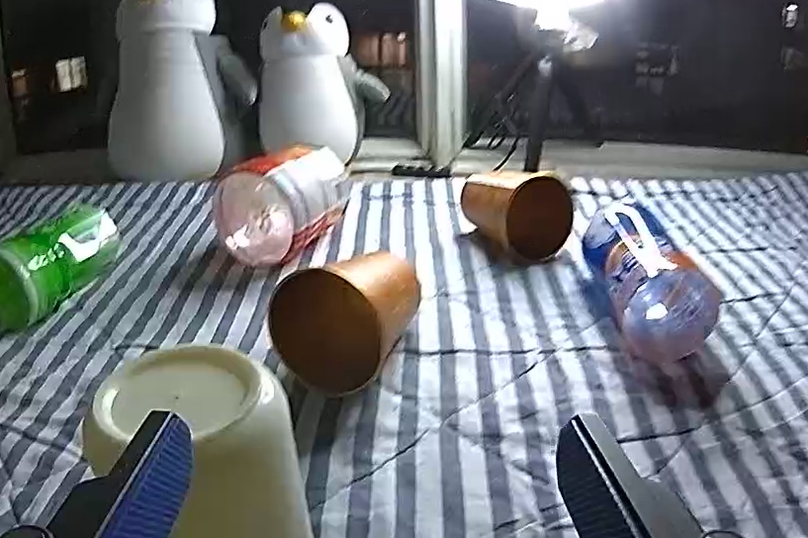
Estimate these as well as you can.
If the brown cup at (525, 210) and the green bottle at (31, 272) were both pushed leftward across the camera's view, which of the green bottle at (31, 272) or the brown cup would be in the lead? the green bottle
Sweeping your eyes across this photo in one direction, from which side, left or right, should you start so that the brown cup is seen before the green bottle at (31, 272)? right
